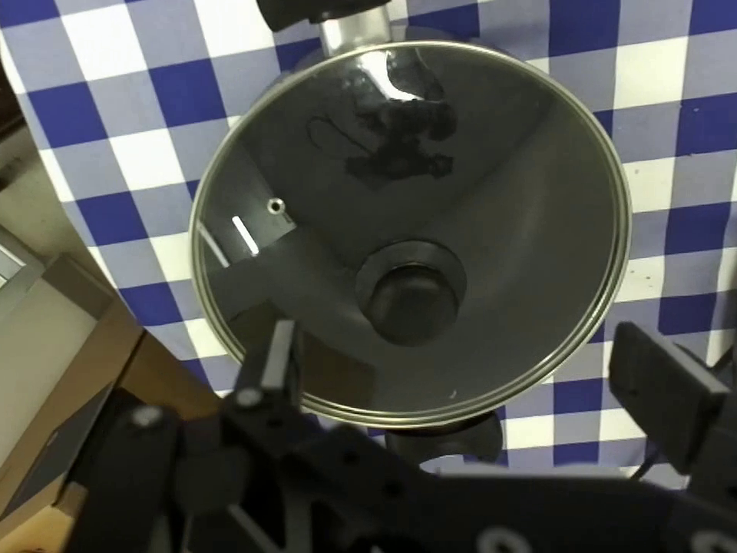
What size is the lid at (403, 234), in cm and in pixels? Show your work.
True span ≈ 24.7 cm
Opposite edges: (193, 256), (628, 212)
Apparent span = √((628 - 193)² + (256 - 212)²) = 437 px
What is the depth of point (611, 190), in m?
0.306
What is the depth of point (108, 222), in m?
0.439
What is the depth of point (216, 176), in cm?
30.8
